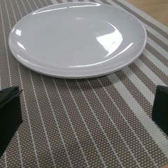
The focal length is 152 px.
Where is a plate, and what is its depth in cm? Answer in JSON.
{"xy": [76, 37], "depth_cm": 23.8}
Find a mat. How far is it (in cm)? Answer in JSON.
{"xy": [79, 118], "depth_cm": 15.2}
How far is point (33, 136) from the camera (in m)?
0.143
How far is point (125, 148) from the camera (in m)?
0.132
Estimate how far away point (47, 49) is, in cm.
21.9
